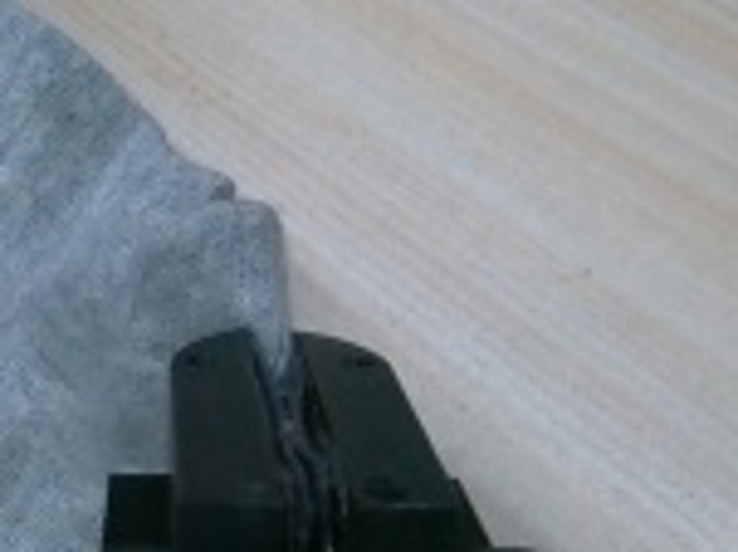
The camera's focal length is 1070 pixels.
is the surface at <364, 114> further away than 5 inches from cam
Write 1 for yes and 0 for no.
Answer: 1
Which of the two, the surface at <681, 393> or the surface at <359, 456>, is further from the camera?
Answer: the surface at <681, 393>
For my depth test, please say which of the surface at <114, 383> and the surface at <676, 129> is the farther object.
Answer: the surface at <676, 129>
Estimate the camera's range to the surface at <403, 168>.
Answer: around 7.4 inches
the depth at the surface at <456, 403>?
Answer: around 6.5 inches
